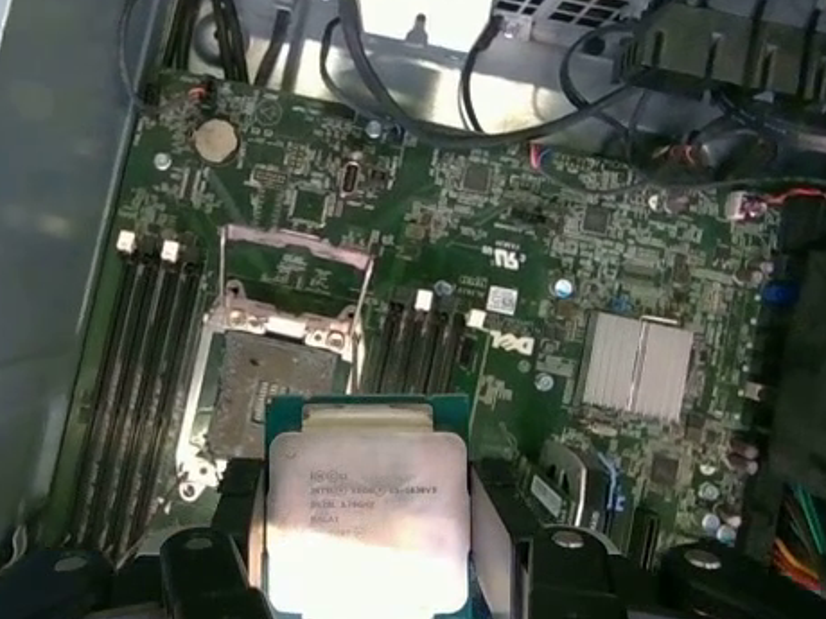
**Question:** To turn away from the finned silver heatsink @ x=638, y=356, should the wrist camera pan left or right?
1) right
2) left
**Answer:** 2)

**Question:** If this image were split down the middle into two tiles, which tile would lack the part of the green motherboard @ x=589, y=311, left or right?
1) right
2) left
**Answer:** 2)

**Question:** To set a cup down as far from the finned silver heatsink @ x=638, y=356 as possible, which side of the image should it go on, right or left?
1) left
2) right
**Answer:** 1)

